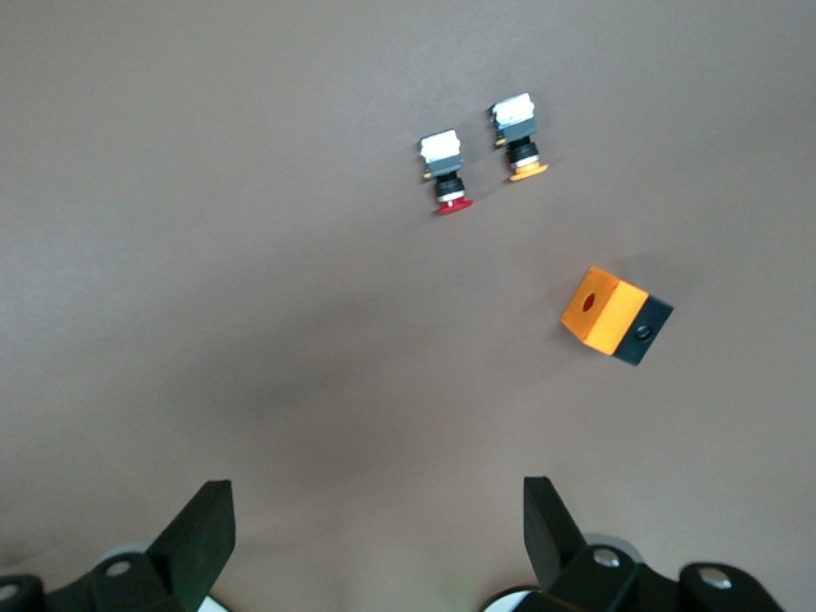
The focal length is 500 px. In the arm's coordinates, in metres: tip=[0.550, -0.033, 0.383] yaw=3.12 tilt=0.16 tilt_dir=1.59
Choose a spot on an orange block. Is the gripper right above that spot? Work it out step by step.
Orange block: at (610, 313)
Going straight down, the gripper lands at: (394, 265)
Gap right in the image ≈ 0.212 m
Gap up in the image ≈ -0.037 m
Image right, in the arm's axes = (cos(yaw), sin(yaw)) = (cos(3.12), sin(3.12)) = (-1.000, 0.022)
Image up, in the arm's axes = (-sin(yaw), cos(yaw)) = (-0.022, -1.000)
Move = gap right · image right + gap up · image up = 0.212 · (-1.000, 0.022) + (-0.037) · (-0.022, -1.000) = (-0.211, 0.042) m
New position = tip + move = (0.550, -0.033) + (-0.211, 0.042) = (0.339, 0.009) m
Length of the move = √((-0.211)² + 0.042²) = 0.215 m
Lined up (within 0.02 m)? 0.215 ≥ 0.02, so no
